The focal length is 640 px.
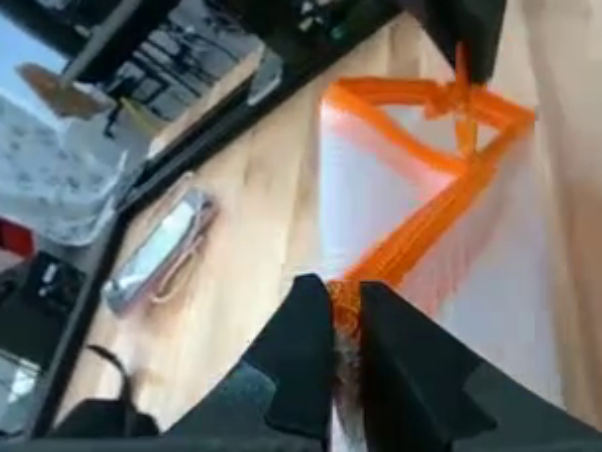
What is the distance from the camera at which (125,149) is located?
14.036 feet

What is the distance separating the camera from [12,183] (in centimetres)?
376.9

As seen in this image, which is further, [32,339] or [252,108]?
[32,339]

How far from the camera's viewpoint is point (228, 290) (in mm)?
557

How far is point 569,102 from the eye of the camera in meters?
0.362

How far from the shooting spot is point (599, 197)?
313 mm

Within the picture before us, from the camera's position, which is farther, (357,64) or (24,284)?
(24,284)

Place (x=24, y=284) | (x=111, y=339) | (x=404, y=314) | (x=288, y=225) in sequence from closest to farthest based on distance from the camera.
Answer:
(x=404, y=314) → (x=288, y=225) → (x=111, y=339) → (x=24, y=284)

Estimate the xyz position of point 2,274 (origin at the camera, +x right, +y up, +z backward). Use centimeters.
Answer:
(-127.5, -20.6, -271.3)

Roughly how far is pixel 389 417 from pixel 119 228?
31.49 inches

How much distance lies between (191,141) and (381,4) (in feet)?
1.052

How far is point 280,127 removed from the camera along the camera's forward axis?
65.6 cm

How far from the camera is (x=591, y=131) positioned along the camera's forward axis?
0.339 metres

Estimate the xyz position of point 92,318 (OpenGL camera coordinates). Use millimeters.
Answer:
(-252, -110, -770)

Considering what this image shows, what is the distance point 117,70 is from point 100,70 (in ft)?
0.110

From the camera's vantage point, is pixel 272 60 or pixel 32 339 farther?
pixel 32 339

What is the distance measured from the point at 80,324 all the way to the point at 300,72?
15.48 inches

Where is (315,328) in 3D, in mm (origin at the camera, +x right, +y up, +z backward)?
(2, -13, -85)

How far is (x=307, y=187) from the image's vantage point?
544 mm

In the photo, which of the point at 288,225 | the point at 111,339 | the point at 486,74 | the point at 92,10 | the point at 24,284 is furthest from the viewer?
the point at 24,284

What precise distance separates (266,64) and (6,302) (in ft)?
7.189

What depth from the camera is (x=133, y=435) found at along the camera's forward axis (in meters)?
0.403

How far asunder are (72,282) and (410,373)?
108.08 inches
